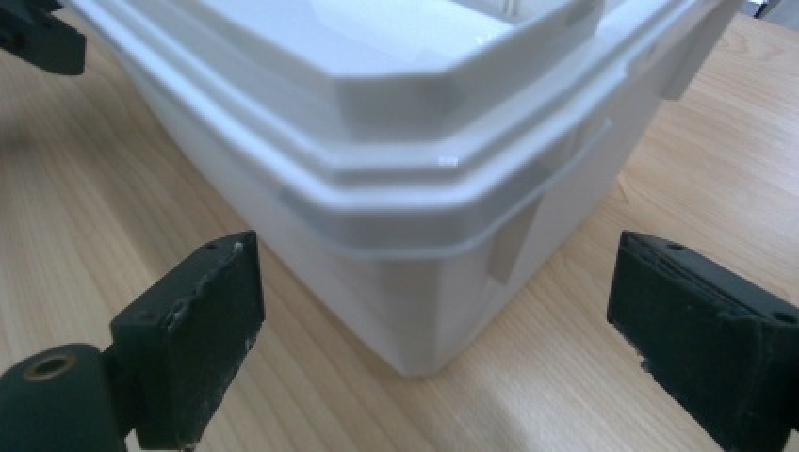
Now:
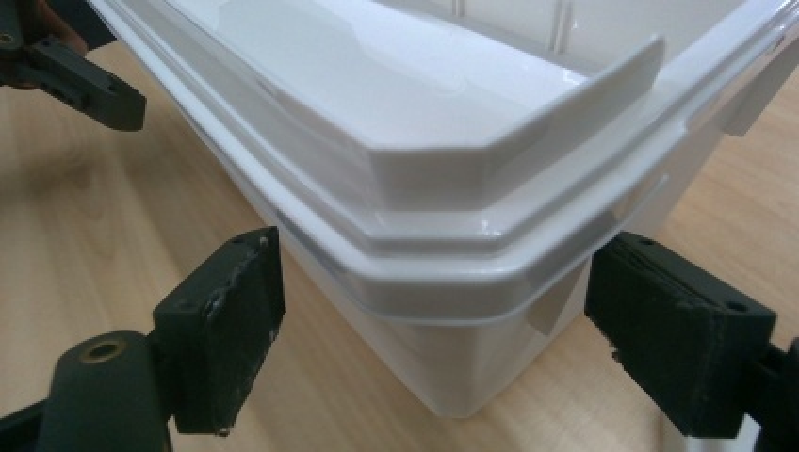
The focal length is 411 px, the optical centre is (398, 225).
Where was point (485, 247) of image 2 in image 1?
moved
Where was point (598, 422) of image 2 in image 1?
out of view
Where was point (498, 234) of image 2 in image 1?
moved
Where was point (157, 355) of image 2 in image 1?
on the gripper
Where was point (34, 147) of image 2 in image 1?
out of view
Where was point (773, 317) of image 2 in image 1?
on the gripper
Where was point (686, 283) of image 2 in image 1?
on the gripper
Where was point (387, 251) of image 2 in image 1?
moved
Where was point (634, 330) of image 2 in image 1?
on the gripper
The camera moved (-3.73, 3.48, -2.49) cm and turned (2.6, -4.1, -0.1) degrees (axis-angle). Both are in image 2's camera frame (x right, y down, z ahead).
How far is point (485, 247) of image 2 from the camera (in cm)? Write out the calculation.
Same point in image 1: it moved, so can't triangulate
Depth by eye ≈ 6.5 cm
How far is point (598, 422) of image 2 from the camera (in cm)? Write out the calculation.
Same point in image 1: out of view, so can't triangulate
Depth by eye ≈ 15.4 cm
